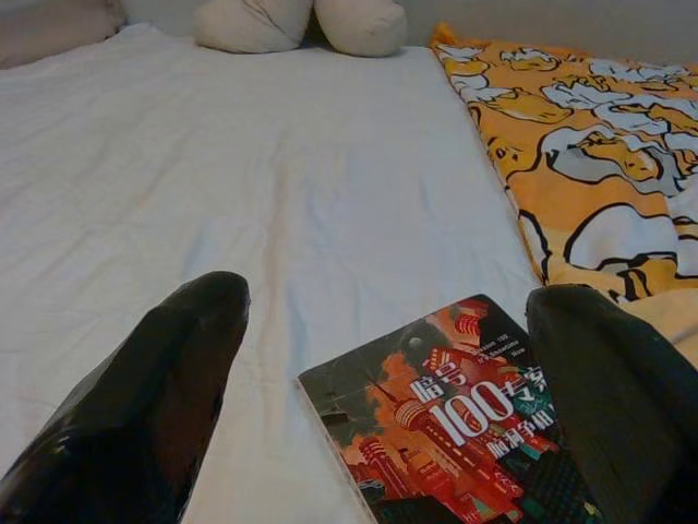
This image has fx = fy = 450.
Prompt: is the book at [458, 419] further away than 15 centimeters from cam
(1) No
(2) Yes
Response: (2)

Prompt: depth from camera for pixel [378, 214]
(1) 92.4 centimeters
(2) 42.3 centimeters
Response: (2)

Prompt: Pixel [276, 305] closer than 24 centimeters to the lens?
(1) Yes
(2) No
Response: (2)

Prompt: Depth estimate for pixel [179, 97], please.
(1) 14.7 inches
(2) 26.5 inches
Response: (2)

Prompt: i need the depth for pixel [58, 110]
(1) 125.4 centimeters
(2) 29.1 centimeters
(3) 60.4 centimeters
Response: (3)

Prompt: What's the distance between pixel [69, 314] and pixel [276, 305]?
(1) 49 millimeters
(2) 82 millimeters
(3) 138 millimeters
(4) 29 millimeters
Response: (3)

